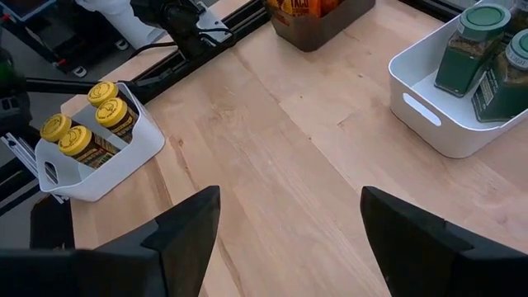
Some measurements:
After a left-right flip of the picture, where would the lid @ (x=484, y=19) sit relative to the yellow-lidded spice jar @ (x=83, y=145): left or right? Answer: Left.
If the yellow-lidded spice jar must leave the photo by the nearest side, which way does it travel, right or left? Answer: Left.
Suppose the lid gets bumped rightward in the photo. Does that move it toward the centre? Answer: No.
